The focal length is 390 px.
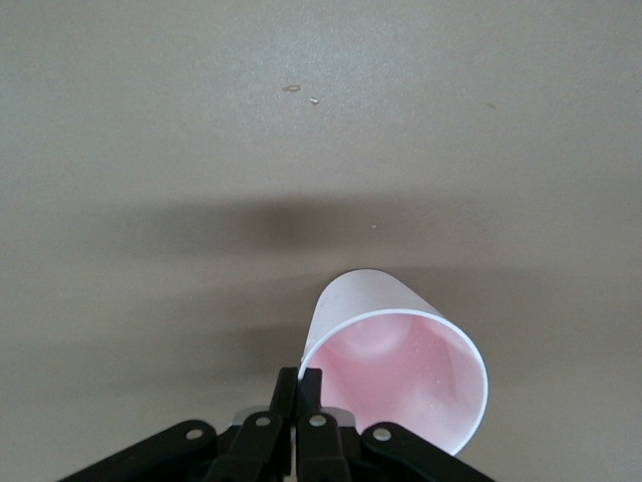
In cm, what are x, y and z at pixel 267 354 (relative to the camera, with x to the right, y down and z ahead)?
(-3.4, 6.6, 23.4)

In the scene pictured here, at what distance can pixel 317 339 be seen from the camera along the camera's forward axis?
0.147 meters

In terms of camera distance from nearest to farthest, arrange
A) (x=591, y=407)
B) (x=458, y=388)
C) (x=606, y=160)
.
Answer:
(x=458, y=388)
(x=606, y=160)
(x=591, y=407)

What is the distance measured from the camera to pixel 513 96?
0.667ft

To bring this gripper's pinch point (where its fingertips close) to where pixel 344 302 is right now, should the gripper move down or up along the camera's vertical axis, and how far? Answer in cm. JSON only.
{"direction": "up", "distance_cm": 3.8}

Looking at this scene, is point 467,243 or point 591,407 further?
point 591,407

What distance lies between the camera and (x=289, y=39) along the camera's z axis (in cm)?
19.3

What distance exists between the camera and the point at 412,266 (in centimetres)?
22.4

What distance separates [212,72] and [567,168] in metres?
0.197

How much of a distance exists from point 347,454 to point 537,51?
0.209m

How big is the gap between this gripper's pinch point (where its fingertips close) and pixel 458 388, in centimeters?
7.0

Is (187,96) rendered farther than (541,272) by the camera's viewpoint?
No

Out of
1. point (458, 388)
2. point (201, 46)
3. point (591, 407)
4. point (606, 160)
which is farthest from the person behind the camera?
point (591, 407)

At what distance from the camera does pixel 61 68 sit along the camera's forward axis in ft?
0.633

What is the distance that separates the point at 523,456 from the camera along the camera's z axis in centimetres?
25.8

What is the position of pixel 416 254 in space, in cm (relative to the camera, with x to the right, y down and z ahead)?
(5.3, 0.5, 22.2)

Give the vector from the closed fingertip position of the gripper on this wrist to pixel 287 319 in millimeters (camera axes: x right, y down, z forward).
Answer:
(-11, -18, 65)

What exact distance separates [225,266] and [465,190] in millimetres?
141

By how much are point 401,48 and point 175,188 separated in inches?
5.46

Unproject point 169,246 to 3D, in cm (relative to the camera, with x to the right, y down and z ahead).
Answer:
(-8.7, 0.1, 21.6)

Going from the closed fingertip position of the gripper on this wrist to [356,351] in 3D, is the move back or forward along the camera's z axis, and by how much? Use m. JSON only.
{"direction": "forward", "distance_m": 0.074}

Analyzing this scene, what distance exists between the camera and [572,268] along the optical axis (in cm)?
22.8

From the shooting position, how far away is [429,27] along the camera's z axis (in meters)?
0.194

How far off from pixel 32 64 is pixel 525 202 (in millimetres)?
267

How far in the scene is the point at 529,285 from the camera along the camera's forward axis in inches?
9.03

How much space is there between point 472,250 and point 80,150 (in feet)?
0.724

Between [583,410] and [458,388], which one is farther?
[583,410]
